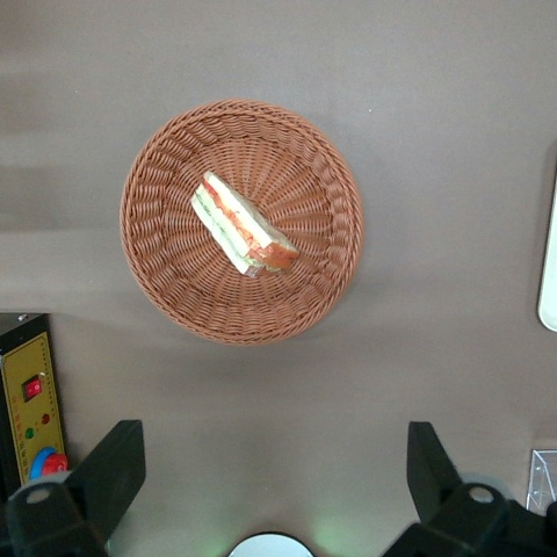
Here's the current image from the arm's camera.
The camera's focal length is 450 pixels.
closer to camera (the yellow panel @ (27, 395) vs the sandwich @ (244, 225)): sandwich
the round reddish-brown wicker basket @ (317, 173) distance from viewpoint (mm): 561
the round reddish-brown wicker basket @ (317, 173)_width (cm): 29.0
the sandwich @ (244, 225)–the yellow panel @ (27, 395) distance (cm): 36.4
